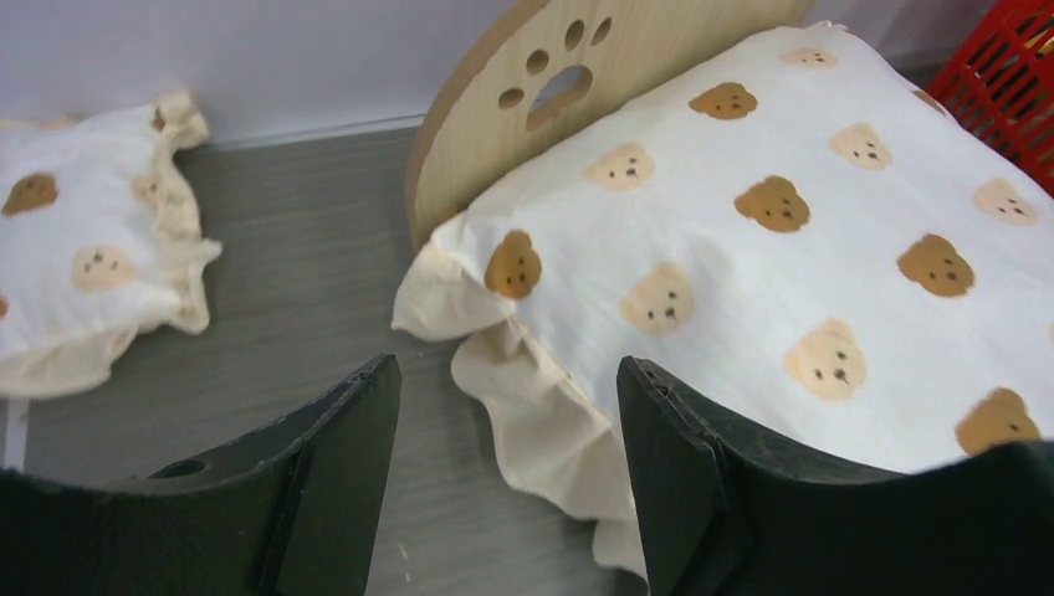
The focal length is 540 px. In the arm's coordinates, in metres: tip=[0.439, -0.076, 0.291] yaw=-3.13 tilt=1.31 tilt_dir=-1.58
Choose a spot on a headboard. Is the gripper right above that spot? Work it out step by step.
Headboard: pixel (634, 42)
Where the gripper would land: (486, 480)
Offset right in the picture ≈ 0.075 m
Offset up in the picture ≈ 0.228 m
Picture right, in the arm's axes = (cos(yaw), sin(yaw)) = (cos(-3.13), sin(-3.13)) = (-1.000, -0.012)
Picture up, in the arm's axes = (-sin(yaw), cos(yaw)) = (0.012, -1.000)
Move = offset right * picture right + offset up * picture up = 0.075 * (-1.000, -0.012) + 0.228 * (0.012, -1.000) = (-0.072, -0.229) m
New position = tip + move = (0.439, -0.076) + (-0.072, -0.229) = (0.367, -0.305) m
Distance to move = sqrt((-0.072)^2 + (-0.229)^2) = 0.240 m
Lined up (within 0.02 m)? 0.240 >= 0.02, so no
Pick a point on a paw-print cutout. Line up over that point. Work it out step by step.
Paw-print cutout: pixel (576, 83)
Where the gripper would land: (486, 480)
Offset right in the picture ≈ 0.044 m
Offset up in the picture ≈ 0.219 m
Picture right, in the arm's axes = (cos(yaw), sin(yaw)) = (cos(-3.13), sin(-3.13)) = (-1.000, -0.012)
Picture up, in the arm's axes = (-sin(yaw), cos(yaw)) = (0.012, -1.000)
Move = offset right * picture right + offset up * picture up = 0.044 * (-1.000, -0.012) + 0.219 * (0.012, -1.000) = (-0.041, -0.220) m
New position = tip + move = (0.439, -0.076) + (-0.041, -0.220) = (0.398, -0.296) m
Distance to move = sqrt((-0.041)^2 + (-0.220)^2) = 0.224 m
Lined up before the move (within 0.02 m)? 0.224 >= 0.02, so no
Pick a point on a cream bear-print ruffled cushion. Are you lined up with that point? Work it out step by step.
Cream bear-print ruffled cushion: pixel (107, 253)
Where the gripper would land: (486, 480)
Offset right in the picture ≈ -0.271 m
Offset up in the picture ≈ 0.139 m
Picture right, in the arm's axes = (cos(yaw), sin(yaw)) = (cos(-3.13), sin(-3.13)) = (-1.000, -0.012)
Picture up, in the arm's axes = (-sin(yaw), cos(yaw)) = (0.012, -1.000)
Move = offset right * picture right + offset up * picture up = -0.271 * (-1.000, -0.012) + 0.139 * (0.012, -1.000) = (0.273, -0.136) m
New position = tip + move = (0.439, -0.076) + (0.273, -0.136) = (0.712, -0.212) m
Distance to move = sqrt(0.273^2 + (-0.136)^2) = 0.305 m
Lined up (within 0.02 m)? 0.305 >= 0.02, so no
